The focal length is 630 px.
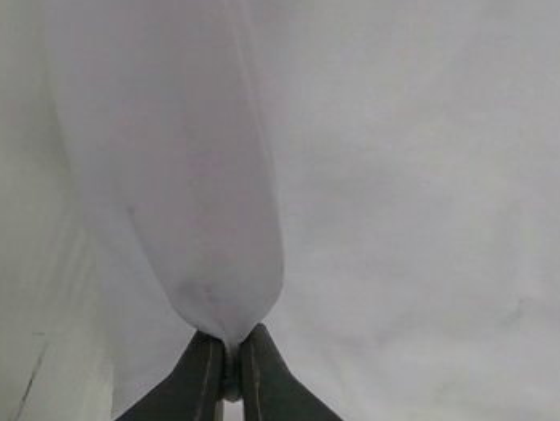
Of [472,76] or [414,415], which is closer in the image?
[472,76]

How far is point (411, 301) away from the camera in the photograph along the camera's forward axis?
21.9cm

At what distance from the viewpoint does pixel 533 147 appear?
207 mm

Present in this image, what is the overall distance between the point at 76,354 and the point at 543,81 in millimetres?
179

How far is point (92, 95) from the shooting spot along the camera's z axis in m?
0.169

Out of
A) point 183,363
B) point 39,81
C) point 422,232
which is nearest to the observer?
point 183,363

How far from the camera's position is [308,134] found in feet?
0.664

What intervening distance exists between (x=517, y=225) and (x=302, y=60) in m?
0.090

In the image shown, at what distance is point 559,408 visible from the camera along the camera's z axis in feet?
0.764

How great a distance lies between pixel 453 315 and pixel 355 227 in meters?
0.048

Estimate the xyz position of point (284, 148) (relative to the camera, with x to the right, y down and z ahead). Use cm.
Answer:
(0.1, -1.9, 20.4)

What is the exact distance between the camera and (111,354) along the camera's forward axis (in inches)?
8.60

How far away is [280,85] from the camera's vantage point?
0.198 m

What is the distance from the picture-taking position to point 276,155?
0.204 meters

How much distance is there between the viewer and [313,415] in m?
0.088

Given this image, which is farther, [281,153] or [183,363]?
[281,153]

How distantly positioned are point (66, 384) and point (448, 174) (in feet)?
0.500

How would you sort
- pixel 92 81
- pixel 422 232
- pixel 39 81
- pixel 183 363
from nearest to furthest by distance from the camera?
pixel 183 363, pixel 92 81, pixel 39 81, pixel 422 232

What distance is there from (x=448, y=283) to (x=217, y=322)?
0.341 ft

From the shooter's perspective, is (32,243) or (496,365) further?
(496,365)

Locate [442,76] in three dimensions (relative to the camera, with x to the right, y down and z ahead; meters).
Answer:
(0.049, -0.041, 0.200)

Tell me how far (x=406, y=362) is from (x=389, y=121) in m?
0.086

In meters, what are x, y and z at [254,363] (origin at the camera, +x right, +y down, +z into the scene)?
(-0.005, 0.027, 0.111)
